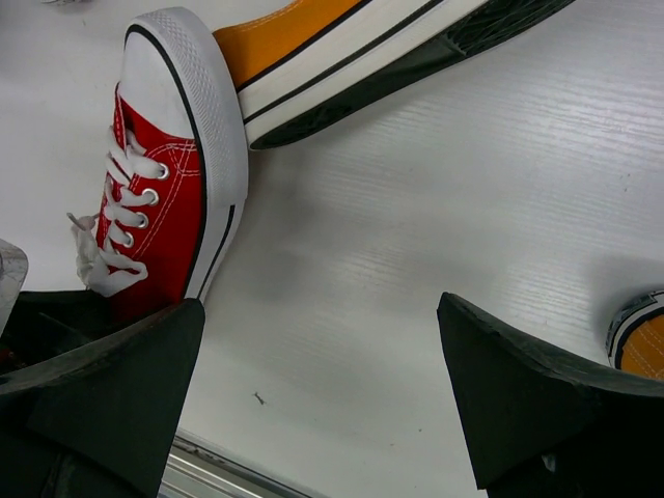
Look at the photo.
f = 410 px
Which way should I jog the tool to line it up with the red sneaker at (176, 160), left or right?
left
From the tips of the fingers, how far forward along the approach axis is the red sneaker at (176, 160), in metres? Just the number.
0.089
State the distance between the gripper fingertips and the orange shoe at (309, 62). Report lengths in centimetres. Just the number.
11.2
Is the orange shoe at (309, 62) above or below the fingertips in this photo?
above
